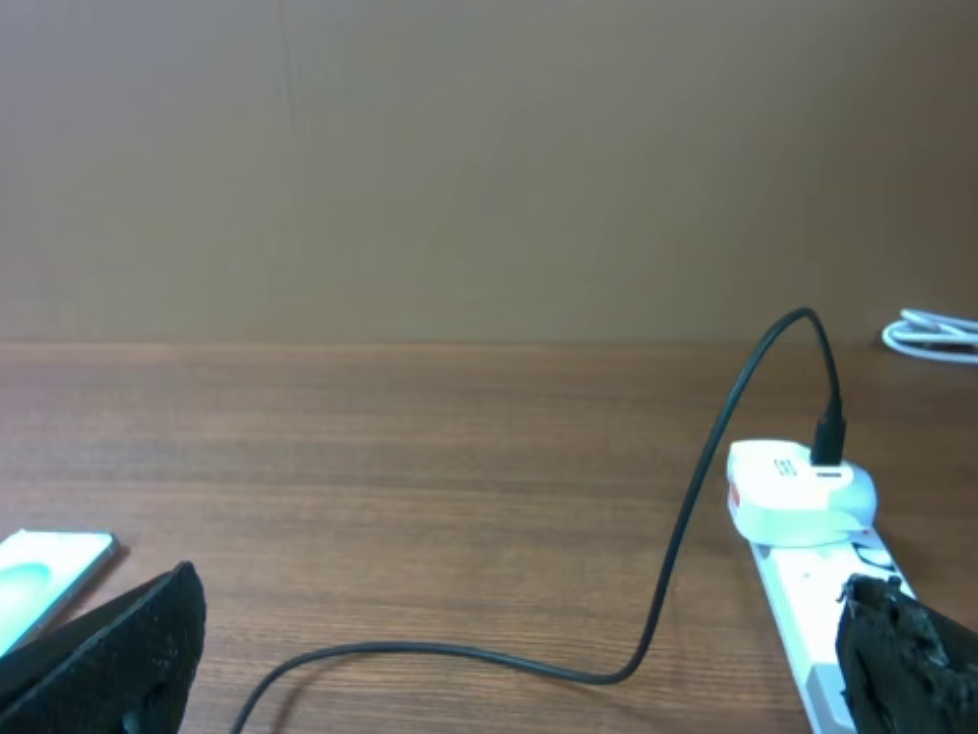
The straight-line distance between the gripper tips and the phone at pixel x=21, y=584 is 0.375 m.
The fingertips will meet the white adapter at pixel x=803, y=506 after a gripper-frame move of 0.139 m to the right, 0.129 m down and 0.199 m forward.
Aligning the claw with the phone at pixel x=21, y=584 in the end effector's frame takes 0.267 m to the left and 0.179 m down.
